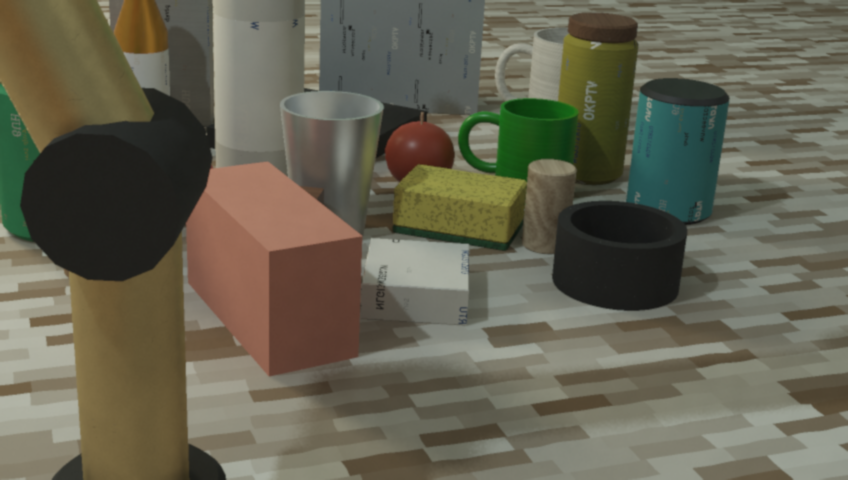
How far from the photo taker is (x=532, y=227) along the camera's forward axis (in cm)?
92.3

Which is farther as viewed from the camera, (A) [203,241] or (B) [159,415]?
(A) [203,241]

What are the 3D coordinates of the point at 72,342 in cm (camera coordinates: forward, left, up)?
(75.5, 22.4, -6.5)

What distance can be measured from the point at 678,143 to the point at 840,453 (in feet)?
1.162

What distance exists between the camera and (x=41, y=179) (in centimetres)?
46.6

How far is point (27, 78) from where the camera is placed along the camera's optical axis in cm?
46.2

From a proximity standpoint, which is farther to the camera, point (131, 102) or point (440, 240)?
point (440, 240)

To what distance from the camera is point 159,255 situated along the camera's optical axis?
477 mm

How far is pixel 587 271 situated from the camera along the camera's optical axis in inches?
33.00

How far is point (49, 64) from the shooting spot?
1.507ft

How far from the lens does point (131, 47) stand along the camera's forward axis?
1.071m

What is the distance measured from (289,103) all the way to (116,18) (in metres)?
0.310

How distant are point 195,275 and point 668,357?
0.328 metres

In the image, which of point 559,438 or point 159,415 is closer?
point 159,415

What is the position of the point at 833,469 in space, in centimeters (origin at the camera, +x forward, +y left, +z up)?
(66.3, -22.9, -12.8)

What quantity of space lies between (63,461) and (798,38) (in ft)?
4.509

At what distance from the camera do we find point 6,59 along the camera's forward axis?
46.0 centimetres

